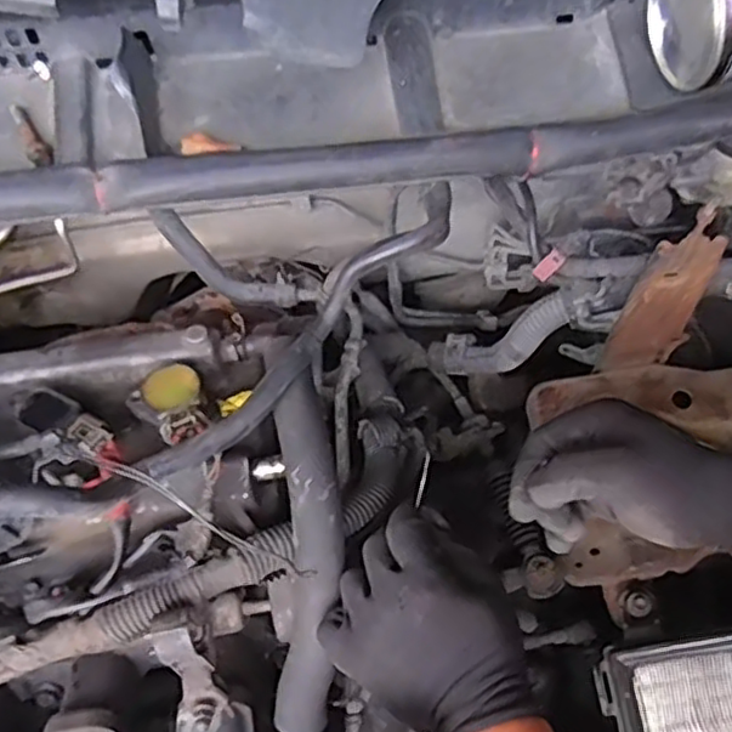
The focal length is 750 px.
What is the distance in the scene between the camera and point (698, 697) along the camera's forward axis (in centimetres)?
50.4

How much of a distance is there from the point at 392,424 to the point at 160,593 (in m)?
0.200

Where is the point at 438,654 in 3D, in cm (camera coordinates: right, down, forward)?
(4.0, 15.7, 38.7)

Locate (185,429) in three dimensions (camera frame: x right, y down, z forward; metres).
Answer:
(-0.110, 0.043, 0.484)

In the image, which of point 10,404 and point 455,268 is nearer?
point 10,404

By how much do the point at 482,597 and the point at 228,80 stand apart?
0.300 metres

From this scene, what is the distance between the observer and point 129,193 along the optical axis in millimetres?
360

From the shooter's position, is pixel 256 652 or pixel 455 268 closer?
pixel 256 652

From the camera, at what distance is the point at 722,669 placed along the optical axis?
0.505 metres

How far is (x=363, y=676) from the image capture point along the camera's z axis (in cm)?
41.0

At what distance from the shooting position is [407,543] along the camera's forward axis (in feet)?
1.385

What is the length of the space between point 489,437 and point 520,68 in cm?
38.1

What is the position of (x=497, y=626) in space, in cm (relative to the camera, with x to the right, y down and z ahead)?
(7.3, 14.5, 39.4)

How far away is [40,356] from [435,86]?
327 mm

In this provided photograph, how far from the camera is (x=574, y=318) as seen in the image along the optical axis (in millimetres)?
597

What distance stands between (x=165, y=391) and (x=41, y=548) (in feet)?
0.414

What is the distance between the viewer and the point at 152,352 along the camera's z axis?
1.799 ft

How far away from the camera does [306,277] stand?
2.835 ft

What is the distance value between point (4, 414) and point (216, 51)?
296 mm

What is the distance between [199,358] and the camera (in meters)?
0.548
